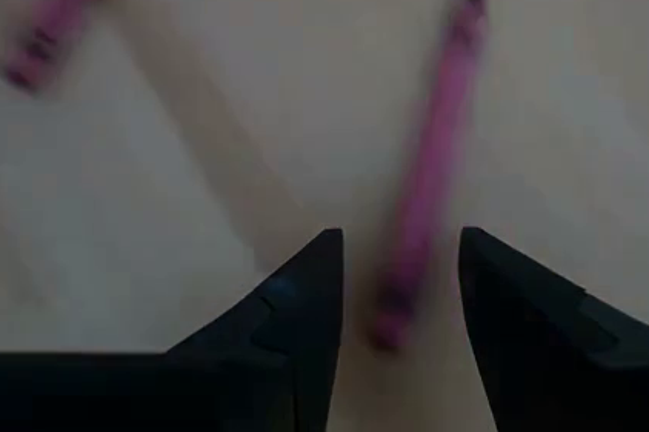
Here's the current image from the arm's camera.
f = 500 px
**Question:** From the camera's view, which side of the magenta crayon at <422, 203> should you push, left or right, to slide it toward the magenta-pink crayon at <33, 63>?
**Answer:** Right

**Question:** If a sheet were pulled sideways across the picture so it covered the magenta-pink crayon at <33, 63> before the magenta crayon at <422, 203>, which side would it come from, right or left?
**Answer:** Left

